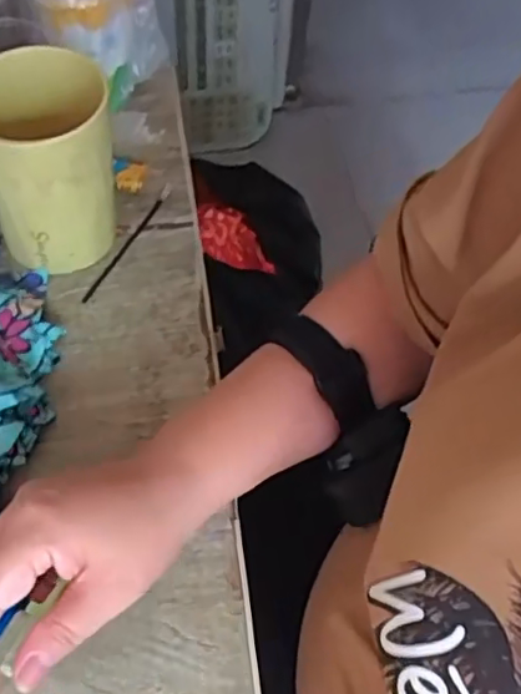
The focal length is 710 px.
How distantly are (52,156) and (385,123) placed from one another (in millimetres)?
1403

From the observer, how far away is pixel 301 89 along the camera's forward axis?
5.656 feet

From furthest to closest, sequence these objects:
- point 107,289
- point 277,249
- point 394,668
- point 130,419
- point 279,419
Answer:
point 277,249
point 107,289
point 130,419
point 279,419
point 394,668

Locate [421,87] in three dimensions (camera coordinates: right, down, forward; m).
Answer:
(0.346, -0.570, 1.731)

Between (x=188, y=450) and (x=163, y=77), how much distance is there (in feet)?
1.10

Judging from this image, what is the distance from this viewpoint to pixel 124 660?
32.2 cm

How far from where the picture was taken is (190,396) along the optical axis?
409mm

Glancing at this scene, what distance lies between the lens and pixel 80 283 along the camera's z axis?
0.45m

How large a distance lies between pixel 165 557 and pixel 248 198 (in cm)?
78.5

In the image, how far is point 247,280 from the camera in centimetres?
97.9

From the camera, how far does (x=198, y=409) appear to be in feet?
1.18

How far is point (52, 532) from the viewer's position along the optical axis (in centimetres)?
28.4

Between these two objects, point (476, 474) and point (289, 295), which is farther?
point (289, 295)

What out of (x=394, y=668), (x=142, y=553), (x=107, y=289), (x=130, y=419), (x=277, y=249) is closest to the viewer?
(x=394, y=668)

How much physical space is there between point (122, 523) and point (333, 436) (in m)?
0.12

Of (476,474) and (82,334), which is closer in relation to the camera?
(476,474)

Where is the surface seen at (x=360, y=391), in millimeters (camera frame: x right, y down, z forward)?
(48, 23, 365)

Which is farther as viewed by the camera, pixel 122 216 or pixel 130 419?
pixel 122 216

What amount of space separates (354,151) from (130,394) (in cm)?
134.5

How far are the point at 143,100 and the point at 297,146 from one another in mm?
1124

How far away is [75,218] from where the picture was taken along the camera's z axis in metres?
0.42

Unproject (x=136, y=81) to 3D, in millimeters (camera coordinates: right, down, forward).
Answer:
(-94, -193, 538)

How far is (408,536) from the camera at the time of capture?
0.26 meters
